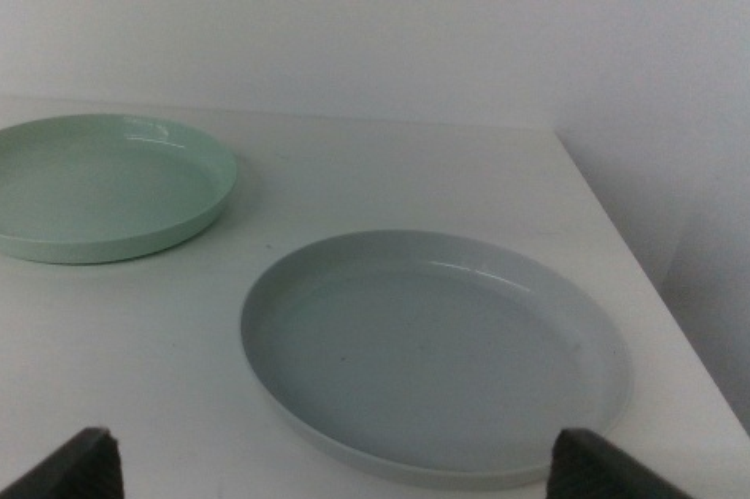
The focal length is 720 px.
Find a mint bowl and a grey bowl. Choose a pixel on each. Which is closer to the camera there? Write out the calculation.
Mint bowl: pixel (88, 182), depth ≈ 50.8 cm
Grey bowl: pixel (428, 341), depth ≈ 38.0 cm
Comparison: 38.0 < 50.8
Answer: grey bowl
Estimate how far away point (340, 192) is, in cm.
52.0
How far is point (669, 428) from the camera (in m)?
0.338
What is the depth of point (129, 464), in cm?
30.4
